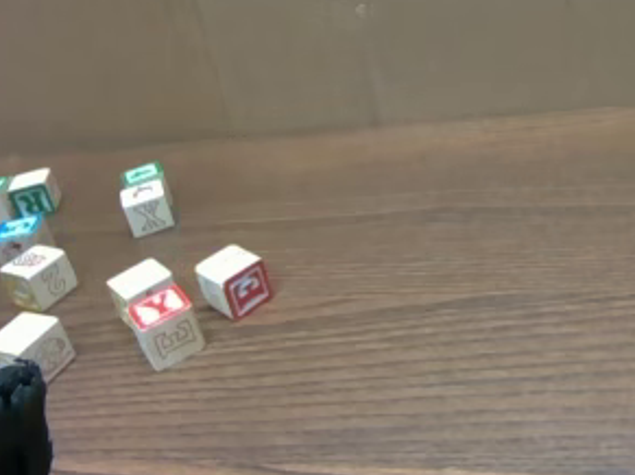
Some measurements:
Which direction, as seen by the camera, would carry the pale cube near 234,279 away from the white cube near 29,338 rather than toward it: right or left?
right
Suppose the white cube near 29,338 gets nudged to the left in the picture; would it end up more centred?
no
